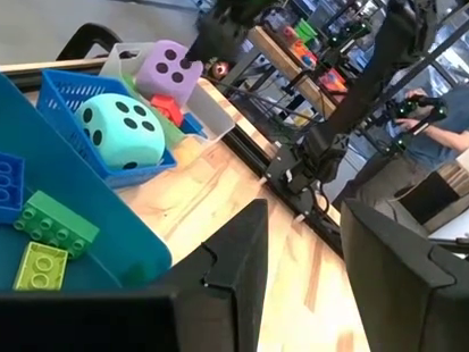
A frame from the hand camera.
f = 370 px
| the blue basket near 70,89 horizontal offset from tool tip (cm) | 26 left |
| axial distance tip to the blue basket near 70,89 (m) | 0.34 |
